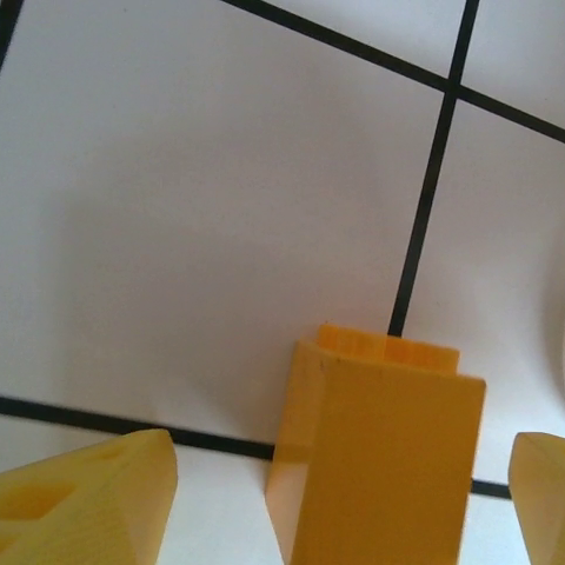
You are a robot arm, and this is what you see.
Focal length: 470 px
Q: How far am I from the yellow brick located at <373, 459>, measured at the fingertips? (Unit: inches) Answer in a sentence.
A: Measured from the fingertips, the yellow brick located at <373, 459> is 0.5 inches away.
